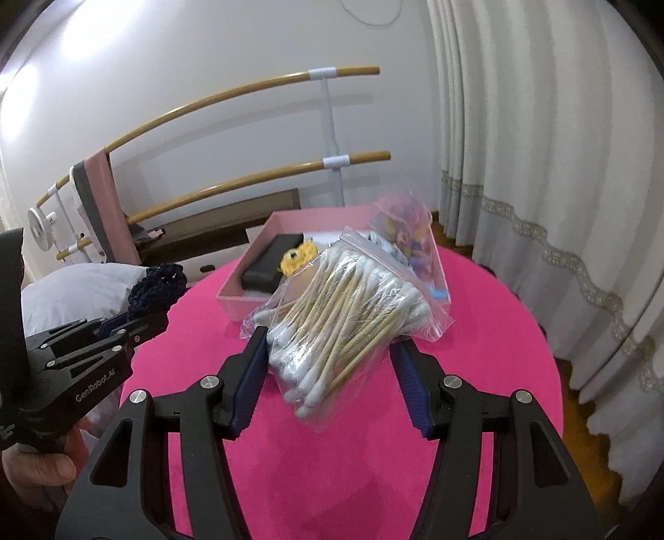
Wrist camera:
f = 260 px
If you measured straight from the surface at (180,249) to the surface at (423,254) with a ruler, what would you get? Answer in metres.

Somewhere around 1.404 m.

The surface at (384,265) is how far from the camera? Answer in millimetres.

122 mm, roughly.

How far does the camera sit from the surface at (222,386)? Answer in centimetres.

Its depth is about 7.2 cm.

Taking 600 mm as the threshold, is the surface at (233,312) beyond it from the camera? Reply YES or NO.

NO.

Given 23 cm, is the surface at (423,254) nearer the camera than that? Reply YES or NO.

NO.

